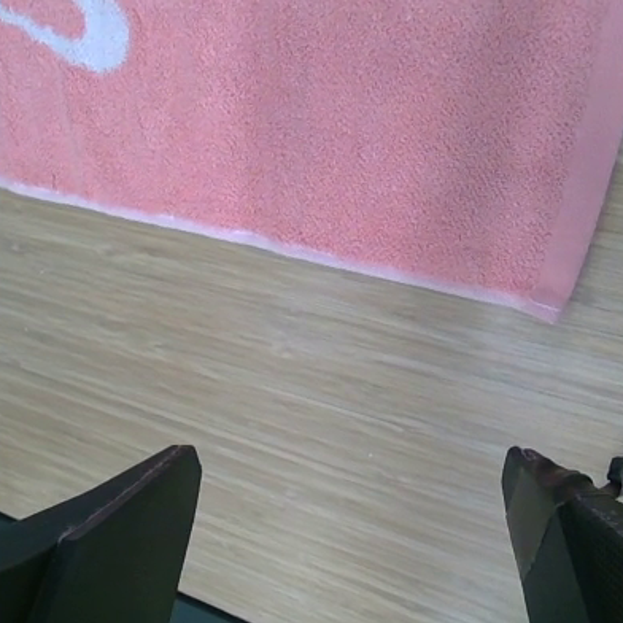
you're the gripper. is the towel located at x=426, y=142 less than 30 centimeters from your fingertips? Yes.
